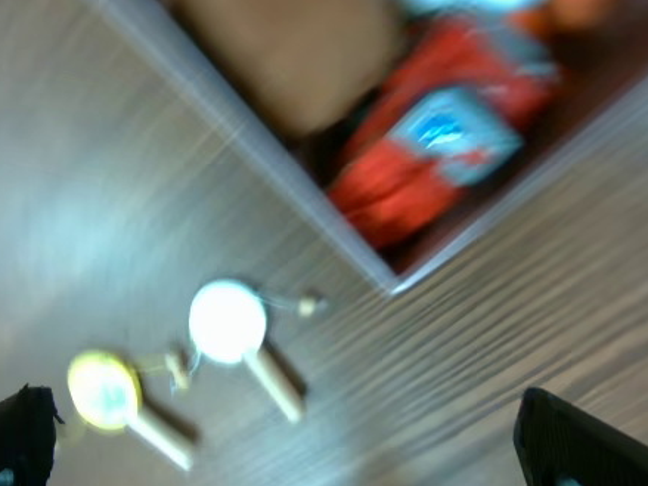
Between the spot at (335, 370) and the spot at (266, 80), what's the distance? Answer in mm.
about 193mm
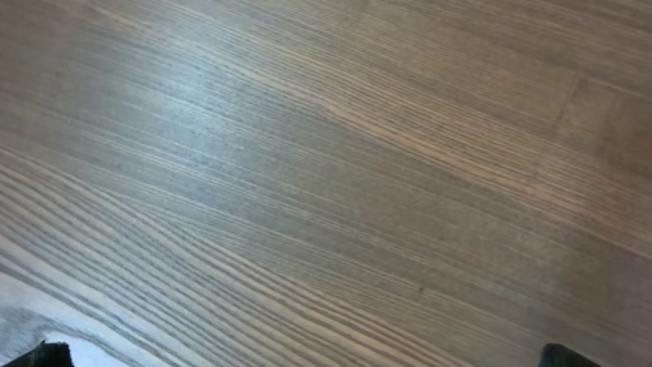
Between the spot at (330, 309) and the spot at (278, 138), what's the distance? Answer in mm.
about 133mm
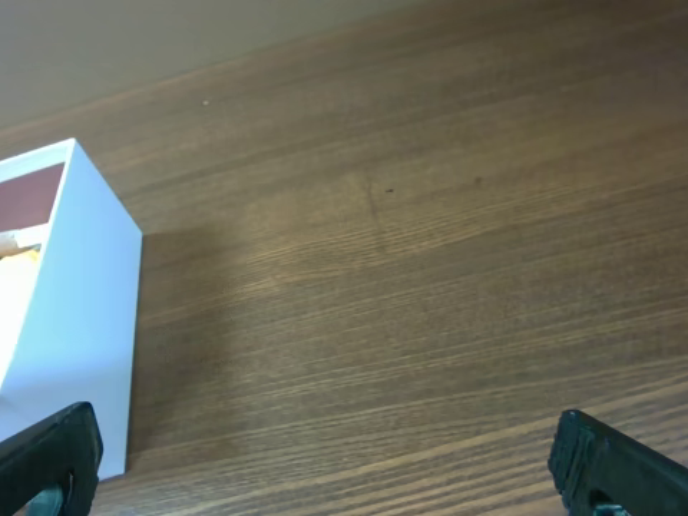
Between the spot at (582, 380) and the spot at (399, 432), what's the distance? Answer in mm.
about 92mm
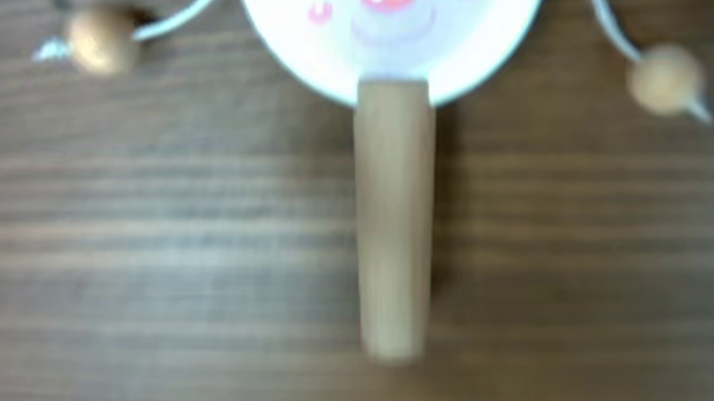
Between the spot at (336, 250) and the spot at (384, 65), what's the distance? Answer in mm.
about 47mm
